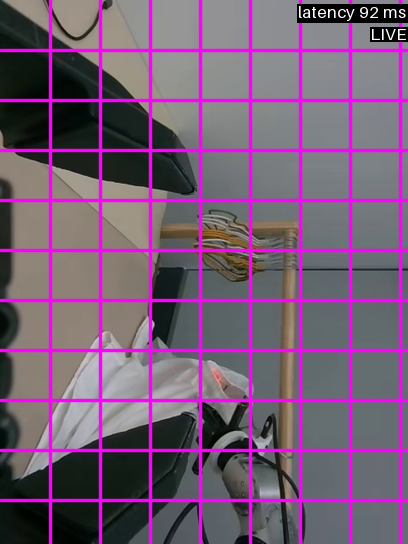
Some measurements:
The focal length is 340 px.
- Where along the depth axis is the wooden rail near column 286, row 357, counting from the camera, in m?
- 0.673 metres
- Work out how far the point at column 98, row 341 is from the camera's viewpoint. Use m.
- 0.582 metres
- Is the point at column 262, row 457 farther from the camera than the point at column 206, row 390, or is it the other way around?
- the point at column 206, row 390
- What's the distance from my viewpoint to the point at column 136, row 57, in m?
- 0.728 metres
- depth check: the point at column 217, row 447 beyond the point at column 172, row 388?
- nope
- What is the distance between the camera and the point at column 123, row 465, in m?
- 0.079 metres
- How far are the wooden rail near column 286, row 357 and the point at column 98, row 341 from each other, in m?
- 0.366 metres
